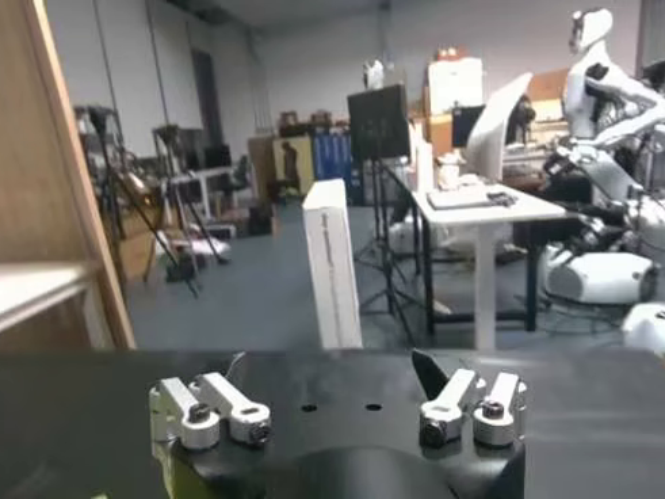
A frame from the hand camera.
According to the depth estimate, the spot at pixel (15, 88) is 119.2 centimetres from the camera.
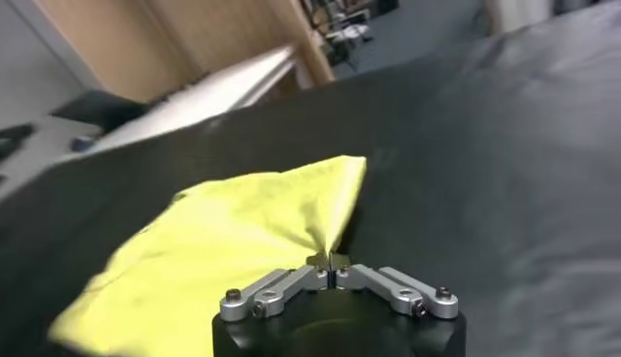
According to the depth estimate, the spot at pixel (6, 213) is 56.2 centimetres from the camera.
